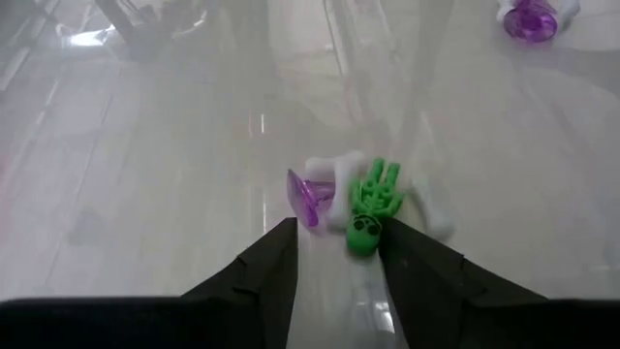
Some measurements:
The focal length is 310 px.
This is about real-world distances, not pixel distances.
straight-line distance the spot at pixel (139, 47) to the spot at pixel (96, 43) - 31 millimetres
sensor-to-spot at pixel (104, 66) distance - 172 millimetres
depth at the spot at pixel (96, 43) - 185 millimetres
